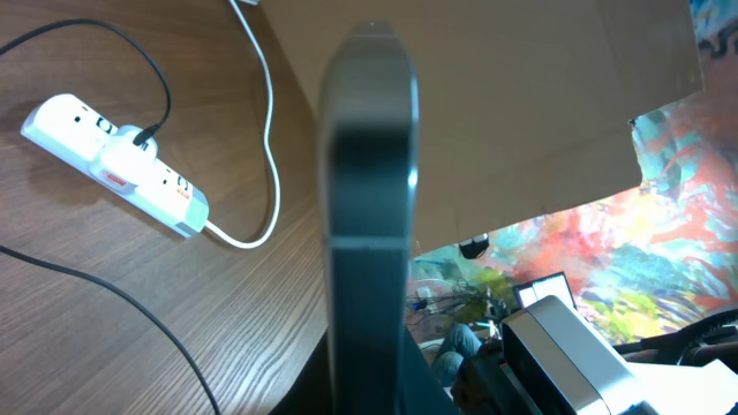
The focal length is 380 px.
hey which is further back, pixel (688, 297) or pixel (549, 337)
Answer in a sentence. I'd go with pixel (688, 297).
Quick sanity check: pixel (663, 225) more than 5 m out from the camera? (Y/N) N
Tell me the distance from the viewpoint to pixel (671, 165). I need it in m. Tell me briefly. Somewhere near 2.02 m.
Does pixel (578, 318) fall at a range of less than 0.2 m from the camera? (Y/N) Y
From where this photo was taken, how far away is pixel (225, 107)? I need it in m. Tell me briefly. Maybe 0.64 m.
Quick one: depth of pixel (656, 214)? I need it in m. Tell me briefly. Roughly 2.12 m.
